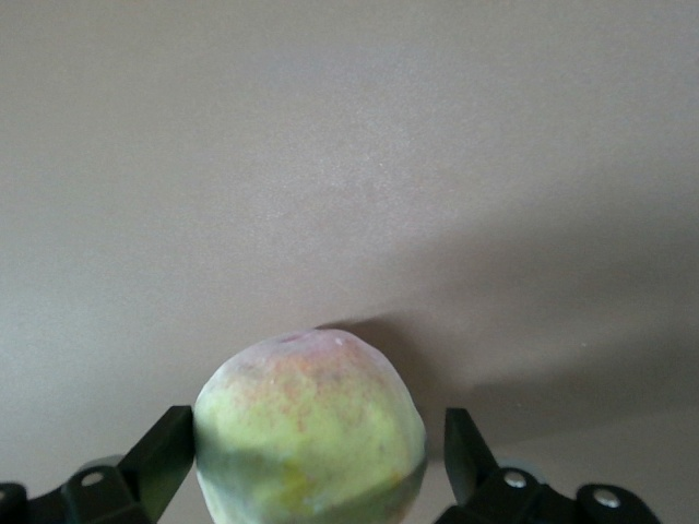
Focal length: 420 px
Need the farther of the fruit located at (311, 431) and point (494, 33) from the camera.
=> point (494, 33)
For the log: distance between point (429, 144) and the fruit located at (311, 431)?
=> about 4.5 in
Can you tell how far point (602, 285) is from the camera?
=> about 6.0 in
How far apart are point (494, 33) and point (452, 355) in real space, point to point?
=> about 4.9 in
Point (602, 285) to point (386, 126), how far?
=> about 4.0 in
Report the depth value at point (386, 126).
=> about 6.7 in
